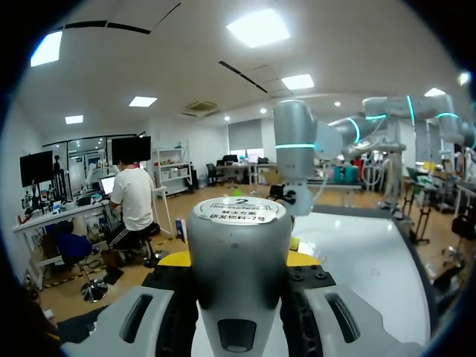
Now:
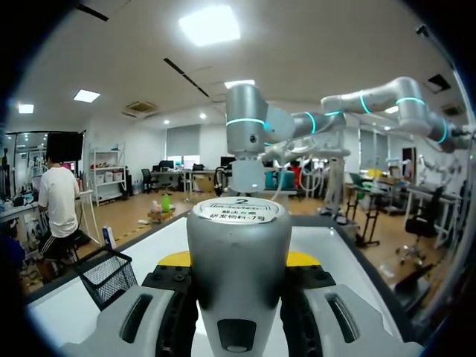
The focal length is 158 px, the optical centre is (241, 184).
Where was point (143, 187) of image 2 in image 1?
[209, 180]
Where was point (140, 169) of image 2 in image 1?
[204, 164]
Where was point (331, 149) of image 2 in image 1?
[389, 144]
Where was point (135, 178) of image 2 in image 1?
[200, 172]
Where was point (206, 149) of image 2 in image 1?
[269, 142]
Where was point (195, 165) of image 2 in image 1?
[259, 158]
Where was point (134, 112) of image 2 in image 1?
[194, 112]
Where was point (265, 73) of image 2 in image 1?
[318, 67]
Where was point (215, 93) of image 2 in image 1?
[273, 89]
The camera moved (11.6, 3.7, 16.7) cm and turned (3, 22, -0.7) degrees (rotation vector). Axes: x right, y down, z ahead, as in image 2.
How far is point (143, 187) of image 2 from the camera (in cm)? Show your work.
Same point in image 1: (209, 180)
Lens distortion: too large to triangulate
Depth by eye: about 472.5 cm
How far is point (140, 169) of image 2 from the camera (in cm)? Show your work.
Same point in image 1: (204, 164)
Lens distortion: too large to triangulate
Depth by eye: about 458.6 cm
